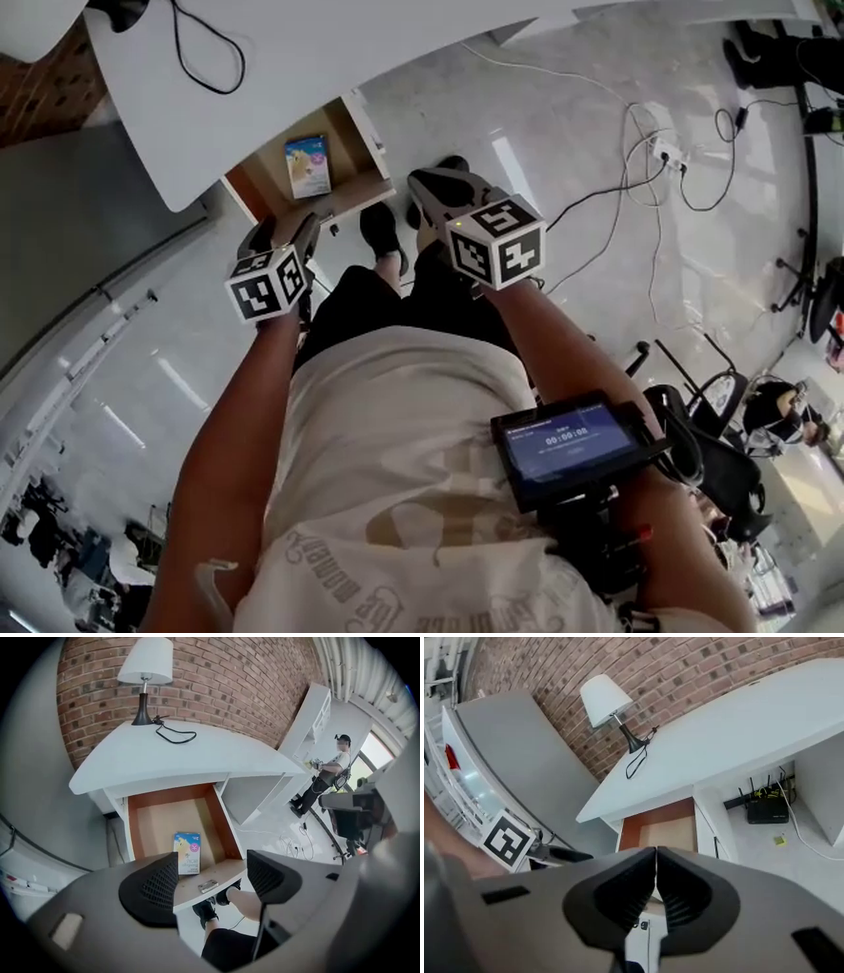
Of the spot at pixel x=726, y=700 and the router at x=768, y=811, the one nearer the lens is the spot at pixel x=726, y=700.
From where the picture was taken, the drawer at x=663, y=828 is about 533 mm away.
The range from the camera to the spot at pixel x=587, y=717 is 807 mm.
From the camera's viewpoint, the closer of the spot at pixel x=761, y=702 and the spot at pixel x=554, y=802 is the spot at pixel x=761, y=702.
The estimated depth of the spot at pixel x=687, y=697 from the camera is 567 mm.
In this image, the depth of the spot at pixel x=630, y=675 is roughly 570 mm.
